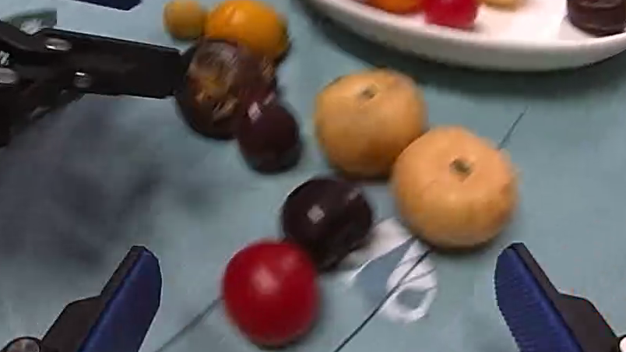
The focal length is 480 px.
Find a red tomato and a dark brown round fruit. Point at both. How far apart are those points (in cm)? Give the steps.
Red tomato: pixel (269, 290), depth ≈ 13.2 cm
Dark brown round fruit: pixel (326, 213), depth ≈ 15.6 cm
Offset across the image ≈ 2.5 cm
Depth offset = 15.6 − 13.2 = 2.4 cm
Distance = √(offset across the image² + depth offset²) = √(2.5² + 2.4²) = 3.5 cm
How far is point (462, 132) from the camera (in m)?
0.174
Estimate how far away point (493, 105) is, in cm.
21.7
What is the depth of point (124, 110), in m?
0.223
